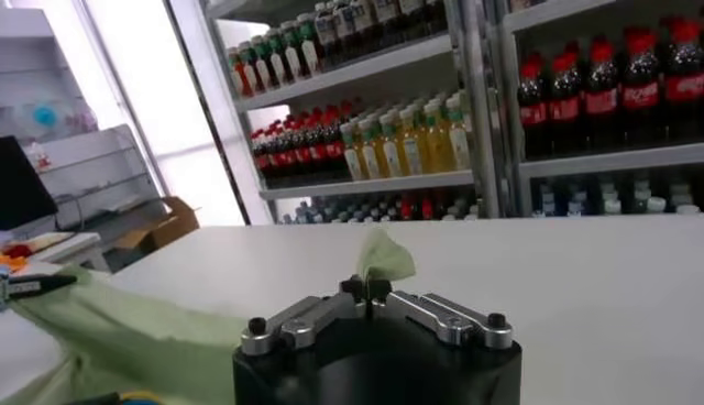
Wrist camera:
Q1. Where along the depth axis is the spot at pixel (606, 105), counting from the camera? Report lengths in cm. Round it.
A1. About 81 cm from the camera.

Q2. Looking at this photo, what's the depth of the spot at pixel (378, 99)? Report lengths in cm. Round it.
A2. It's 141 cm away.

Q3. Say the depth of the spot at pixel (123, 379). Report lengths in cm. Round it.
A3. It's 42 cm away.

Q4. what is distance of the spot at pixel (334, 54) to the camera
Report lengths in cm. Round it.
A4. Roughly 115 cm from the viewpoint.

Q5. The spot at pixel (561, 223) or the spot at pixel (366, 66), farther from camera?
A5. Farther: the spot at pixel (366, 66)

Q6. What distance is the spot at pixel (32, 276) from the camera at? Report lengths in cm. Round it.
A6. About 46 cm from the camera.

